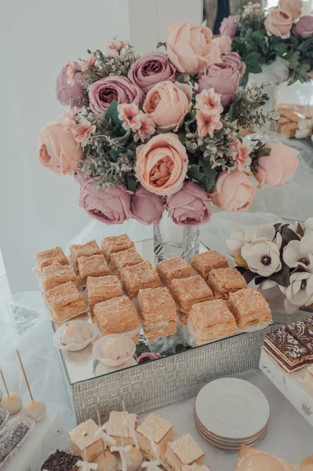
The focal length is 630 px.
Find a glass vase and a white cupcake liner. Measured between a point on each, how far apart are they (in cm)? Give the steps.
Glass vase: pixel (175, 239), depth: about 142.6 cm
White cupcake liner: pixel (74, 345), depth: about 115.3 cm
Offset in the image plane: about 26.9 cm
Depth offset = 142.6 - 115.3 = 27.3 cm
Distance = sqrt(offset in the image plane^2 + depth offset^2) = sqrt(26.9^2 + 27.3^2) = 38.3 cm
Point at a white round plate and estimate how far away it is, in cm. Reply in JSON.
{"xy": [232, 408], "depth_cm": 111.4}
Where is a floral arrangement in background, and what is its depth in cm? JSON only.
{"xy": [163, 130], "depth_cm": 119.2}
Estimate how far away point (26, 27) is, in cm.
190.3
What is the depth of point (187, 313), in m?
1.24
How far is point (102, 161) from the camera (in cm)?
117.7
